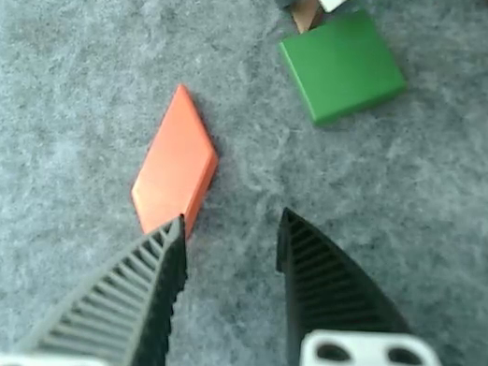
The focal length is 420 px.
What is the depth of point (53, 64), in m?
0.173
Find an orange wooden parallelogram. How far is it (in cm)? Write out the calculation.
Position in the image: (175, 167)
Opposite edges: (147, 152), (212, 179)
Span in pixels = sqrt((212 - 147)^2 + (179 - 152)^2) = 70 px
Physical span: about 2.5 cm
Depth = focal length * physical span / span in pixels = 420 * 2.5 / 70 = 15.0 cm
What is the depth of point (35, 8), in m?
0.182
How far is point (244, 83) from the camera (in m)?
0.157
